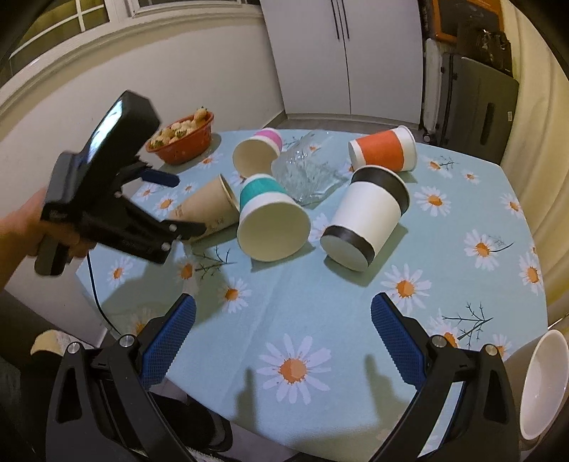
Determine whether pixel (322,123) is positioned at a distance of less than 90 cm from the camera. Return JSON. -> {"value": false}
Determine whether the brown cup at pixel (206,210) is positioned at a distance of less than 40 cm from the camera. Return JSON. -> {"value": true}
Determine whether pixel (219,331) is positioned at a distance of less than 45 cm from the camera. Return JSON. -> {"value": true}
Determine whether pixel (122,122) is positioned at a distance of less than 20 cm from the camera. Return JSON. -> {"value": true}
Determine whether pixel (232,339) is positioned at a distance of less than 8.9 cm from the camera. Return JSON. -> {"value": false}
Determine whether pixel (300,270) is positioned at a distance of less than 9 cm from the camera. Return JSON. -> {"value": false}
Which is at less depth: pixel (427,174) or pixel (393,257)? Return JSON. -> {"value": "pixel (393,257)"}
If you stretched a string from pixel (219,331) straight to the brown cup at pixel (206,210), how long would it be in cm? Return JSON. -> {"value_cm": 13.9}
